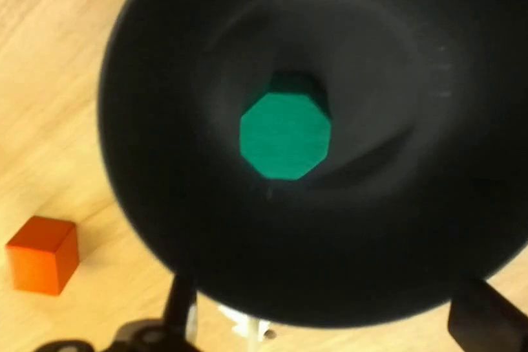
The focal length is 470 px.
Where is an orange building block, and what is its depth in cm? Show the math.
Pixel: (42, 248)
Opposite edges: (36, 291), (48, 218)
Span in pixels = sqrt((48 - 36)^2 + (291 - 218)^2) = 74 px
Physical span: about 4.3 cm
Distance = focal length * physical span / span in pixels = 470 * 4.3 / 74 = 27.3 cm
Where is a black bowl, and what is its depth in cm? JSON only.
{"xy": [338, 248], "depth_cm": 24.2}
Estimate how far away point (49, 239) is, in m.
0.269
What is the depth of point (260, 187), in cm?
25.0
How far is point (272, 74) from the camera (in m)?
0.220
